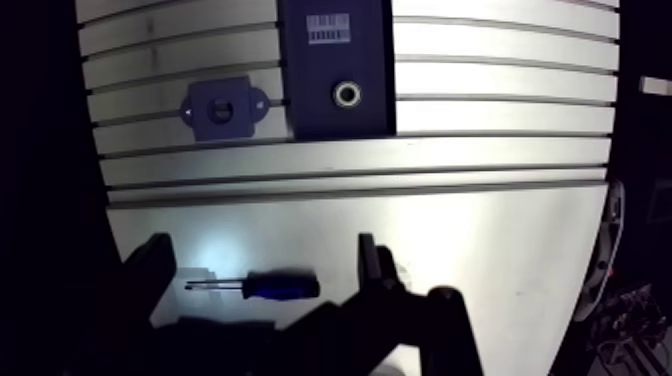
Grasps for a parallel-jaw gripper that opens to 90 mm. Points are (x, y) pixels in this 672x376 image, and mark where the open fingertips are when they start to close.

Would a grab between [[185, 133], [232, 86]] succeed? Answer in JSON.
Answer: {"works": false, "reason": "finger_hits_object"}

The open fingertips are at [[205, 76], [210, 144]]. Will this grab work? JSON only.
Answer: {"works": true}

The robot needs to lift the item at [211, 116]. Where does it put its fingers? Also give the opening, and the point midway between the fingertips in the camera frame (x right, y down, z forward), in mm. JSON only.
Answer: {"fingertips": [[228, 72], [235, 142]], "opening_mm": 90, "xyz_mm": [-127, -115, 464]}

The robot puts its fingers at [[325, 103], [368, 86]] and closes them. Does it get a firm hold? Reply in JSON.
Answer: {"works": true}

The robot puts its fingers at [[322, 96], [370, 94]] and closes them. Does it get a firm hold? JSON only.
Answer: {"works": true}

